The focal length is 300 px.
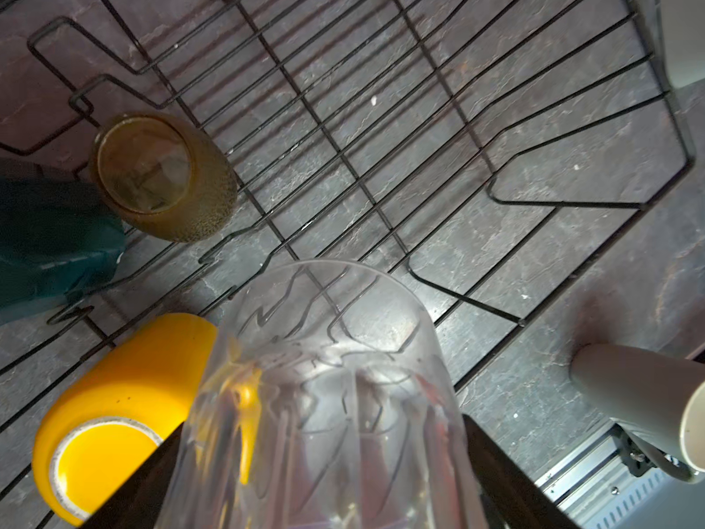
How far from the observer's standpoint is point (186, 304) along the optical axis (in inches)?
9.51

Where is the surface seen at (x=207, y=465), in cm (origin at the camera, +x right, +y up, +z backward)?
(-3.0, -3.9, -6.0)

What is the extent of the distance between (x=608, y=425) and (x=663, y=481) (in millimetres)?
126

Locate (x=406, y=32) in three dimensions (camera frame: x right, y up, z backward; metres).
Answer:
(0.047, 0.196, -0.275)

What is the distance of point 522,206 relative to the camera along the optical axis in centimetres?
33.2

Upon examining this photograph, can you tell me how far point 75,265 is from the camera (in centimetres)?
15.3

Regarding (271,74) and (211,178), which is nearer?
(211,178)

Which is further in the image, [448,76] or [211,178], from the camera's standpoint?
[448,76]

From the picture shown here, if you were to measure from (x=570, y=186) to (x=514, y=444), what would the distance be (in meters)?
0.275

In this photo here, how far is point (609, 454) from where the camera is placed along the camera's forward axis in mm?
404

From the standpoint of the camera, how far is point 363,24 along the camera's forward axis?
0.861ft

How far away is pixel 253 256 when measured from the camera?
10.00 inches

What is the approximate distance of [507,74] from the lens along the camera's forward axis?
310 mm

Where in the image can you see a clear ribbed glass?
[325,390]

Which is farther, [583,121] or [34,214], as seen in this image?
[583,121]

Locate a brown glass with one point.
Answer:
(165, 175)

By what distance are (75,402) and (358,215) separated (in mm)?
226

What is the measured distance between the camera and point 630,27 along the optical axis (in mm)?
347

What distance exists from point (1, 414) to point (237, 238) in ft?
0.732
